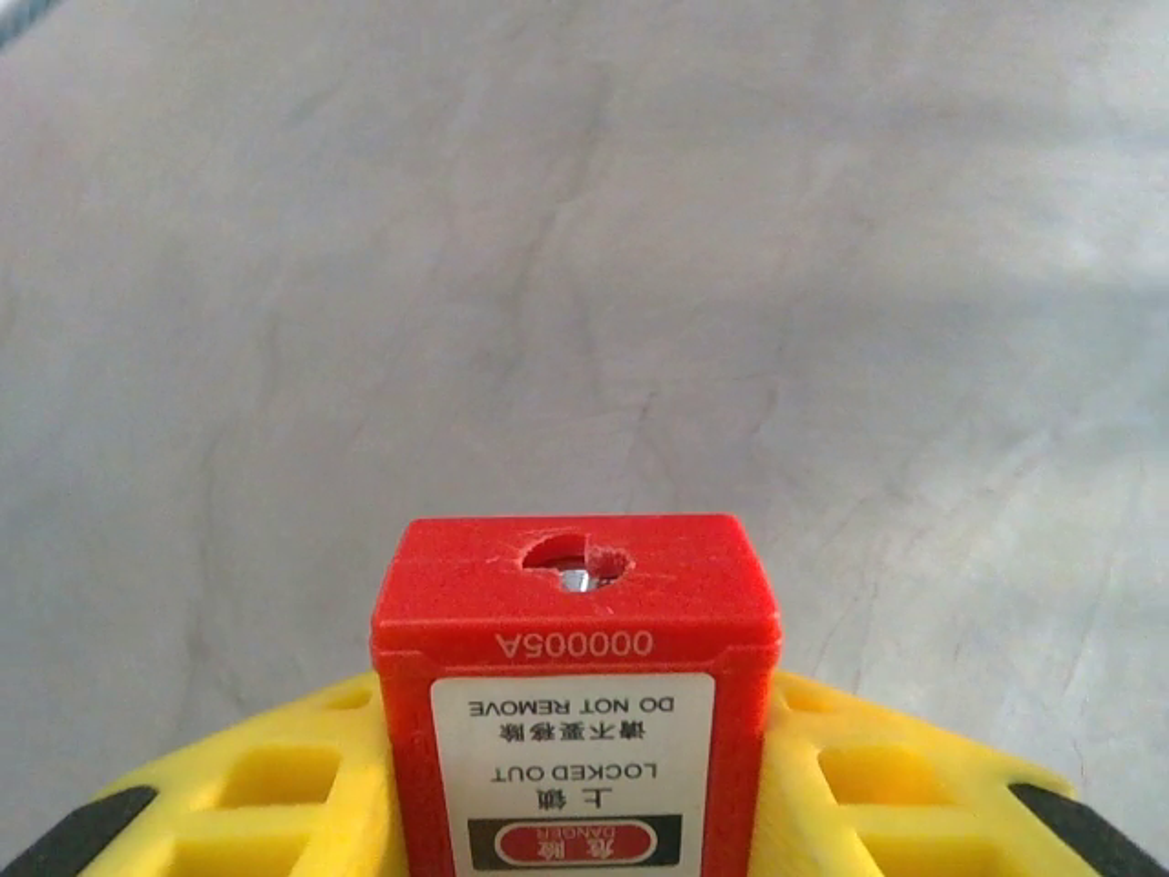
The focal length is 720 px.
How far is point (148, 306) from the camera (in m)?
0.338
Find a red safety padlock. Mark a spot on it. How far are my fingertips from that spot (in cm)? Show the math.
Where the fingertips would meet: pixel (580, 712), depth ≈ 9.3 cm
Red safety padlock: pixel (574, 665), depth ≈ 6.6 cm
Ahead = object depth − fingertip depth = 6.6 − 9.3 = -2.7 cm
Right of the fingertips ≈ -0.1 cm
Down from the fingertips ≈ -1.5 cm
Straight-line distance = √(ahead² + right² + down²) = √((-2.7)² + (-0.1)² + (-1.5)²) = 3.1 cm
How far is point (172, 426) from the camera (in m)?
0.313
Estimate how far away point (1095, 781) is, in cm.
24.6
